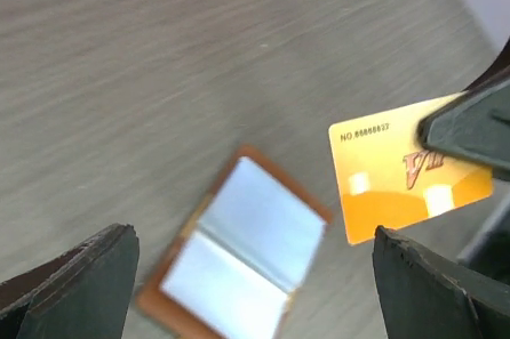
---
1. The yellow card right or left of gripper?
right
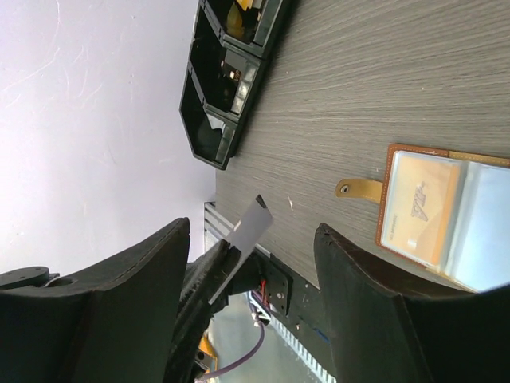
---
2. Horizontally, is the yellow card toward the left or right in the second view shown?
right
